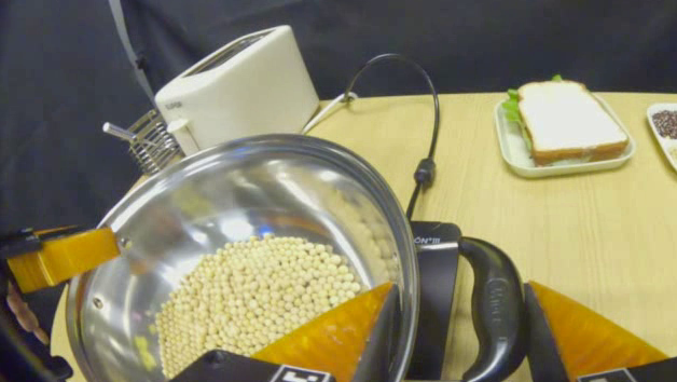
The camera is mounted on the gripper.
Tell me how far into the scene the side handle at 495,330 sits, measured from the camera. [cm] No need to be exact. 11 cm.
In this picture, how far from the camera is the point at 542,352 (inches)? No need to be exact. 3 in.
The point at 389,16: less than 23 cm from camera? No.
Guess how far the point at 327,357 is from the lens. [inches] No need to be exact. 4 in.
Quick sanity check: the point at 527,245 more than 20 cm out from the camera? Yes.
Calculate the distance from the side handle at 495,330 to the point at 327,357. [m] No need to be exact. 0.06 m.
